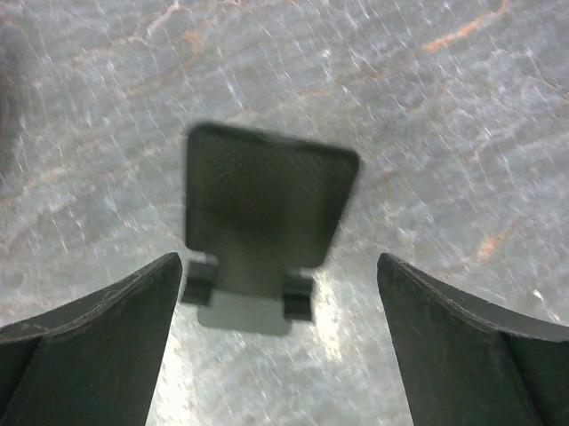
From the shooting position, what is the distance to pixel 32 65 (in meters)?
0.258

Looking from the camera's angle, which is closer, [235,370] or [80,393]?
[80,393]

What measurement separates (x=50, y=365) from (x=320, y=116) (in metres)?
0.242

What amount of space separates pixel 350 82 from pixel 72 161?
8.70 inches

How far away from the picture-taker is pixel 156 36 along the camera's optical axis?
0.871 feet

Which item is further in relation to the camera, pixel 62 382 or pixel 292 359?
pixel 292 359

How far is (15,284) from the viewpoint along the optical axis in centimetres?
25.1

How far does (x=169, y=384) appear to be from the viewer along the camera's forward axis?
25.5cm

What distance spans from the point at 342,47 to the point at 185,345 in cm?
26.0

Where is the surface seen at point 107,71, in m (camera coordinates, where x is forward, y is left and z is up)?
(0.262, 0.133, 0.108)

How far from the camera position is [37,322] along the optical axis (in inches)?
3.16

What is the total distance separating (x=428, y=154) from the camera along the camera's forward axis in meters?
0.276

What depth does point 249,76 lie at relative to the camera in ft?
0.882

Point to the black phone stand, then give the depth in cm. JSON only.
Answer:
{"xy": [267, 200], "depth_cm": 12.6}

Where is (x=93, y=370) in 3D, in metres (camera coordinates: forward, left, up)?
(0.081, 0.045, -0.037)

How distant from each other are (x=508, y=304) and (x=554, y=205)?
9.0cm

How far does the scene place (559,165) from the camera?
28.4 centimetres

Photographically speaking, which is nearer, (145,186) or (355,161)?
(355,161)
